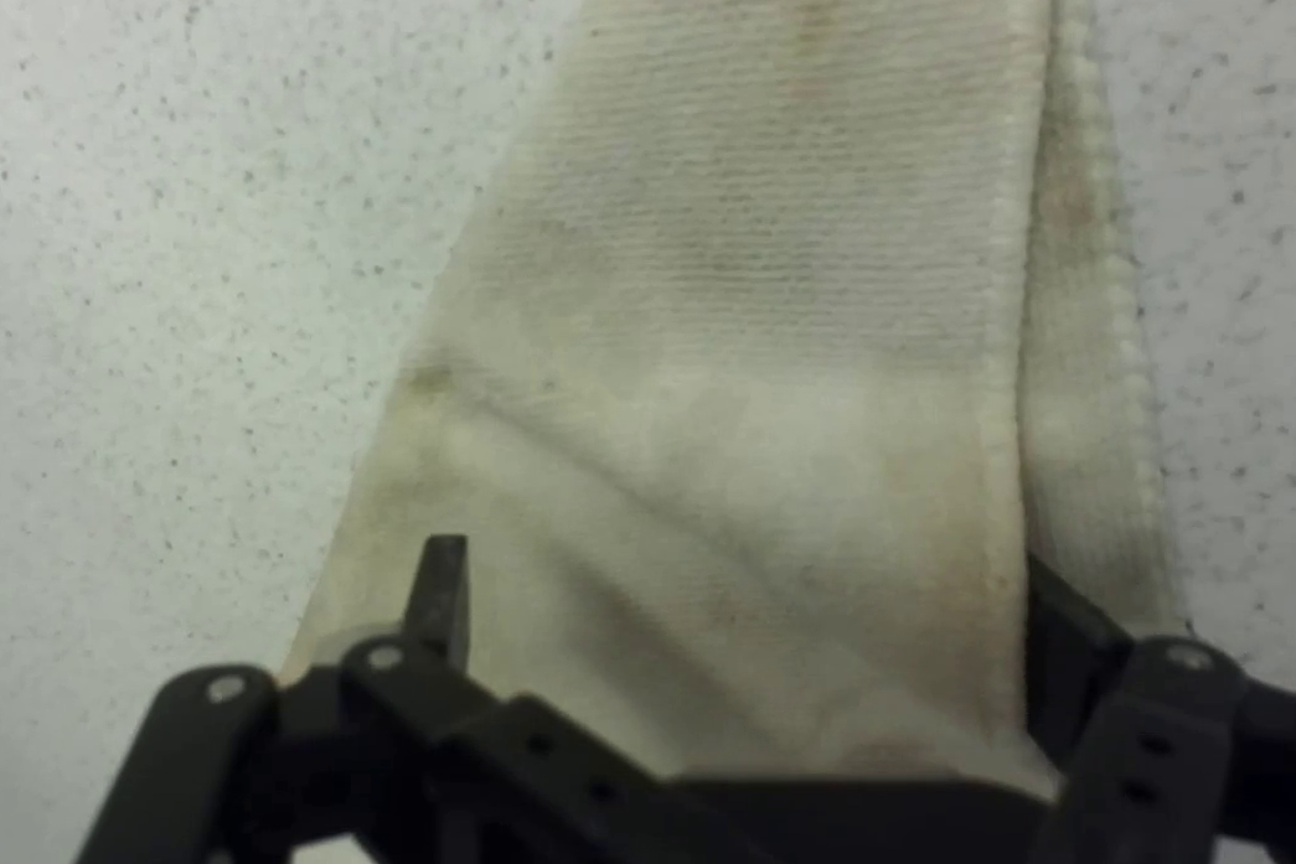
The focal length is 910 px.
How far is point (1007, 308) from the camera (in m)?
0.14
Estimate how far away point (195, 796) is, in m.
0.09
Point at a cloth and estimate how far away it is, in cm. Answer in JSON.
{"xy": [774, 392], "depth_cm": 16.3}
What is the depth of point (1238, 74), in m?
0.13
